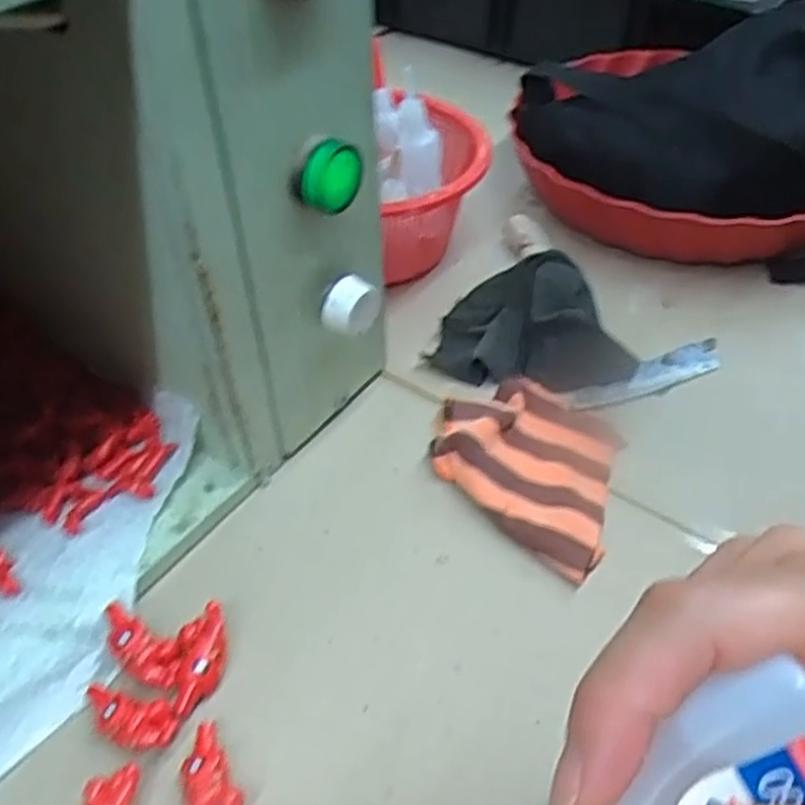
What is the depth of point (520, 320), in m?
0.416
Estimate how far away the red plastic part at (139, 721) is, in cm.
29.4
